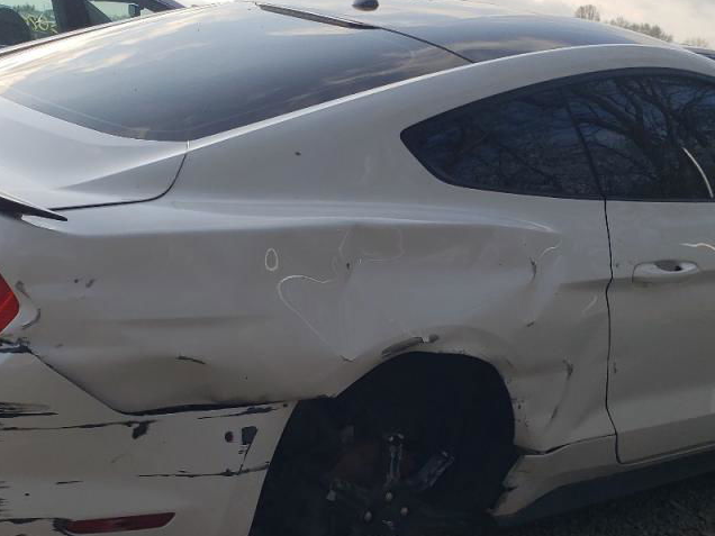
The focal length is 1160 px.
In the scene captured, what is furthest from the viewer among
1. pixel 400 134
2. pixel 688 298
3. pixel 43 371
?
pixel 688 298

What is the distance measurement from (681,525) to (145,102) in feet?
7.31

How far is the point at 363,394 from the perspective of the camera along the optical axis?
9.16ft

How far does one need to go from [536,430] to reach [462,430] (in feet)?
0.65

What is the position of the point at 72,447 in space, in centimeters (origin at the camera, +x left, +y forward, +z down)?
(56, 225, 35)

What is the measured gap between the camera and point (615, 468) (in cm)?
336

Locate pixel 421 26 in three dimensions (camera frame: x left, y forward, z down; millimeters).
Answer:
(-184, 3401, -698)

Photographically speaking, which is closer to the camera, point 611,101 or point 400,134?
point 400,134

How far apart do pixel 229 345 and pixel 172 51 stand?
4.07 ft

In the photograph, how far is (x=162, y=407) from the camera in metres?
2.30

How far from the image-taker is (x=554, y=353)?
3.01 meters

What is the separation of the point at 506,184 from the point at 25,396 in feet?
4.51

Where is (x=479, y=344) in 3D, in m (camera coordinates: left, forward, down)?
(-0.30, 2.81, 0.19)

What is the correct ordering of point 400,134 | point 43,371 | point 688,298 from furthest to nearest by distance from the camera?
point 688,298, point 400,134, point 43,371

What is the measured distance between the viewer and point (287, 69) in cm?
305

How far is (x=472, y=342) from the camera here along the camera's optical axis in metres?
2.78

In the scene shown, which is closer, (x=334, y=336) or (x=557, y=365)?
(x=334, y=336)

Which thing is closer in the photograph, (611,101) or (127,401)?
(127,401)

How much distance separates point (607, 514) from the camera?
3.82 meters

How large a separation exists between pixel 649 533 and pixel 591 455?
66cm

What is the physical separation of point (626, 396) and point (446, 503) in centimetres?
60

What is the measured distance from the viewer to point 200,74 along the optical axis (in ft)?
9.98

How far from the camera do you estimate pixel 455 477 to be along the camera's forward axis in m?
3.15
